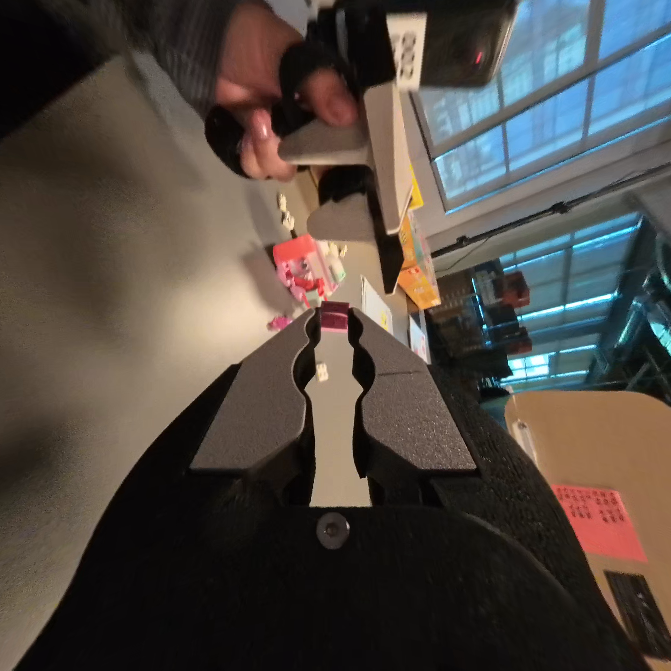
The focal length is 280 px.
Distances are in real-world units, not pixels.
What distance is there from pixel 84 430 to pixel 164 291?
0.082 m

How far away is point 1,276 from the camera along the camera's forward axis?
111mm

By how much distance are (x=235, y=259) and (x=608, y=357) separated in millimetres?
6667

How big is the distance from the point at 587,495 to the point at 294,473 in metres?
0.517

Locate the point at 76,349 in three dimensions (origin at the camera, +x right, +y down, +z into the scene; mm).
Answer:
(-116, 6, 126)

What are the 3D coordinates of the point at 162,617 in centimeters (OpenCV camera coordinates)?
(-2.5, 4.1, 4.1)

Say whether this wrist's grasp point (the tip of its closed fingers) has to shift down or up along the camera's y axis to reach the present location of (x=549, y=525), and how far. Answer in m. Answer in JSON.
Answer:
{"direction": "down", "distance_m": 0.050}

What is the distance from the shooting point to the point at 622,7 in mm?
2085

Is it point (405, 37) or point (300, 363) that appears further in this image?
point (405, 37)

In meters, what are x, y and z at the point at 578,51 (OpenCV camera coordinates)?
(1.977, -2.310, 2.293)

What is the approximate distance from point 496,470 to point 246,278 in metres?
0.213

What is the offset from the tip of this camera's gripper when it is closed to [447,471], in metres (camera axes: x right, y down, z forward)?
(0.026, 0.044, -0.090)

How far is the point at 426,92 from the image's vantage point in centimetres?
254.9

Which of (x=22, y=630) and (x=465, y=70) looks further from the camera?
(x=465, y=70)

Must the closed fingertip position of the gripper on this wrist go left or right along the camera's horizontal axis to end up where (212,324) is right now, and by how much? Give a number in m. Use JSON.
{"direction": "left", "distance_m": 0.083}

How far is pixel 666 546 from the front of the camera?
34.3 cm

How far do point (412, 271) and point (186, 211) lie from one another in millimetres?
496

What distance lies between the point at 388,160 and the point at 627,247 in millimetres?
5524

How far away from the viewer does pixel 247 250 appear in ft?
0.786

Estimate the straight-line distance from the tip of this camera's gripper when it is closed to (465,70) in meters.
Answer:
0.183

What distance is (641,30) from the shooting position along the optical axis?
2.176 meters

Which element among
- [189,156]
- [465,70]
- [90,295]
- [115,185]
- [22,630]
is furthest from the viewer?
[189,156]

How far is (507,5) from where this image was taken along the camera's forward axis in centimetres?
15.5

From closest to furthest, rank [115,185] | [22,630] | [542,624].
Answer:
[542,624] → [22,630] → [115,185]

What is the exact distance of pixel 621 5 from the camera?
6.809 feet

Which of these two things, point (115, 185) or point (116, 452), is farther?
point (115, 185)

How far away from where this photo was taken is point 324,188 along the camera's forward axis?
0.644 feet
